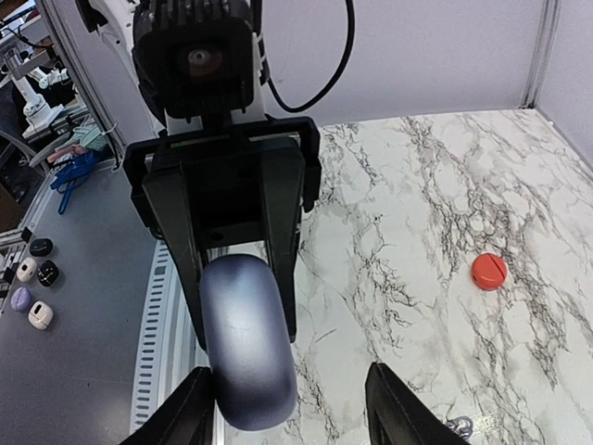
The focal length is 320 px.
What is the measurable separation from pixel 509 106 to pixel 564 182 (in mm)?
326

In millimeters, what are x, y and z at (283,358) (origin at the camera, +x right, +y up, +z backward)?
(-2, -45, -97)

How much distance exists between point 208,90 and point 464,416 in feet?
1.204

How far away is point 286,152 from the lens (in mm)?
142

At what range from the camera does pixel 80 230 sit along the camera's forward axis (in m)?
0.543

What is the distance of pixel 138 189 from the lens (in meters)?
0.154

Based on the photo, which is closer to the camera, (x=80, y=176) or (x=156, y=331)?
(x=156, y=331)

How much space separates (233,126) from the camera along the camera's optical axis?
15.9 centimetres

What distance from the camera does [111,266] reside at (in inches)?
18.52

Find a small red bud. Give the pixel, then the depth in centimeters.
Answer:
[487,271], 34.4 centimeters

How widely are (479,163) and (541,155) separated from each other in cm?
16.1

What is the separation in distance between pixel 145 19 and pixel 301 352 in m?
0.347

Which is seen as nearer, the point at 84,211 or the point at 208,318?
the point at 208,318

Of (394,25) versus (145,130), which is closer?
(394,25)

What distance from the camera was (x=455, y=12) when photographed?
0.487 m

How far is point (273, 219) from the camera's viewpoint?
130 millimetres

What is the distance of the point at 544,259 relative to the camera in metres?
0.353

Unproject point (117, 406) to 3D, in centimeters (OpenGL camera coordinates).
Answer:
(-22.0, -23.8, -32.1)
